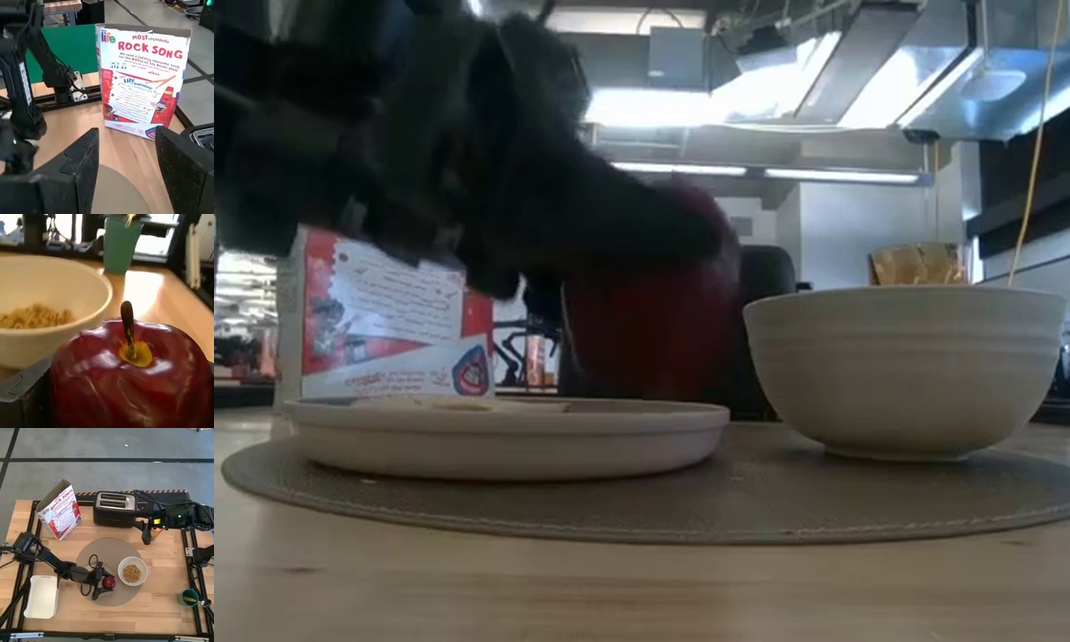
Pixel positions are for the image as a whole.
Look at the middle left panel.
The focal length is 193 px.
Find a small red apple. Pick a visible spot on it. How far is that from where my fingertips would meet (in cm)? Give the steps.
Where the fingertips would meet: at (120, 356), depth ~ 11.0 cm
Small red apple: at (130, 374), depth ~ 6.2 cm
Ahead = object depth - fingertip depth = 6.2 - 11.0 = -4.8 cm
Right of the fingertips ~ -0.1 cm
Down from the fingertips ~ -0.2 cm
Distance = sqrt(ahead**2 + right**2 + down**2) = sqrt((-4.8)**2 + (-0.1)**2 + (-0.2)**2) = 4.8 cm
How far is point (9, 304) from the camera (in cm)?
23.5
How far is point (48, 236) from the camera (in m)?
0.48
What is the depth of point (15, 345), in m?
0.13
